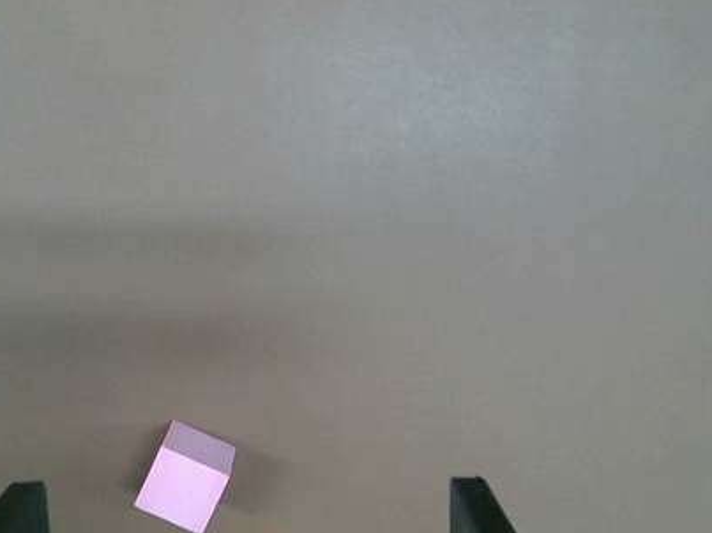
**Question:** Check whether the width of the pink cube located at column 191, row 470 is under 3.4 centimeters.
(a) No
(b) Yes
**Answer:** (a) No

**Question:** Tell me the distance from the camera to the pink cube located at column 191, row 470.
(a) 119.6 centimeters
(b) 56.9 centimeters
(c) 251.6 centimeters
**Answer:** (b) 56.9 centimeters

